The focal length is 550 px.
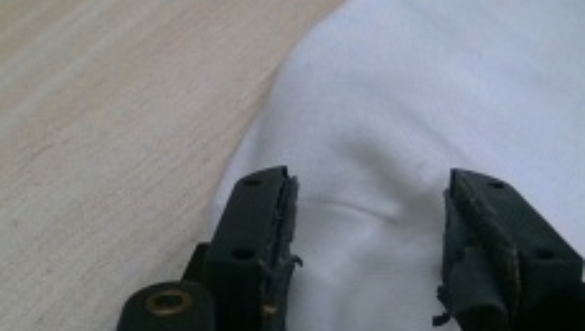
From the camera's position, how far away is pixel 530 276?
0.07 m

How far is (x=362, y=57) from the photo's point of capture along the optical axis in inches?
5.00

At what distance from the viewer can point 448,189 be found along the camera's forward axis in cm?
9.8

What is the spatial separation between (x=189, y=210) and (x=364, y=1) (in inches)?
2.77

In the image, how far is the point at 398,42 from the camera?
0.13 metres

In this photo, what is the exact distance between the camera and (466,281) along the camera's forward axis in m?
0.08

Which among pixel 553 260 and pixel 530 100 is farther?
pixel 530 100

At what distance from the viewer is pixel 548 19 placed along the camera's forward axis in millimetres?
153

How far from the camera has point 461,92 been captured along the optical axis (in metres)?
0.13

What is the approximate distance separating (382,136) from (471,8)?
0.06 m

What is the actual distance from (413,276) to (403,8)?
0.08 m

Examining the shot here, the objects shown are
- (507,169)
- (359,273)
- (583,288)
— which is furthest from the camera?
(507,169)

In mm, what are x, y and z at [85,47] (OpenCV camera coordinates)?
(-50, -29, 139)

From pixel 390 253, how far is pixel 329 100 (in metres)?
0.04

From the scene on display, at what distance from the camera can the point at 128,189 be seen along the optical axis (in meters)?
0.12

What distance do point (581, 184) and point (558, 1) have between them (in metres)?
0.06

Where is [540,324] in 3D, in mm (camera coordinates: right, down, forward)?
(32, 20, 68)

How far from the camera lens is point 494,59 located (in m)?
0.14

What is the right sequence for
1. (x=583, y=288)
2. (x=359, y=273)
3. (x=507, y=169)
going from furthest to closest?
(x=507, y=169)
(x=359, y=273)
(x=583, y=288)

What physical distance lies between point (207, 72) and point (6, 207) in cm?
5.4

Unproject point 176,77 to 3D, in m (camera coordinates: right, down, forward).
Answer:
(-0.028, -0.021, 0.137)

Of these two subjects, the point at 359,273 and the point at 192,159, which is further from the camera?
the point at 192,159
